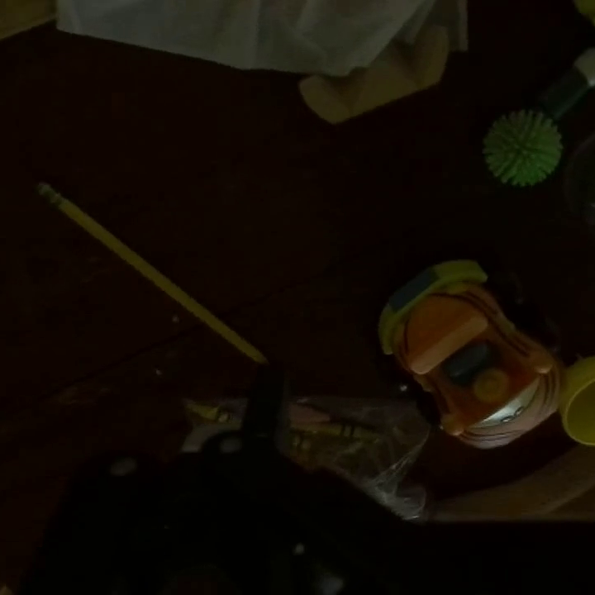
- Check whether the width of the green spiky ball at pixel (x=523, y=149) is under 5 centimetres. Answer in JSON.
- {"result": true}
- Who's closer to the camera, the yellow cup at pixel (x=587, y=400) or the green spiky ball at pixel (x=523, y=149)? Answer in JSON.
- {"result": "green spiky ball"}
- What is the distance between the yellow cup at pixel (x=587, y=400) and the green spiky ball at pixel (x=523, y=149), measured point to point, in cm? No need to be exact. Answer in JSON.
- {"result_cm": 17}
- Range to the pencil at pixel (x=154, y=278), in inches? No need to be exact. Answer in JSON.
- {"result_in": 14}
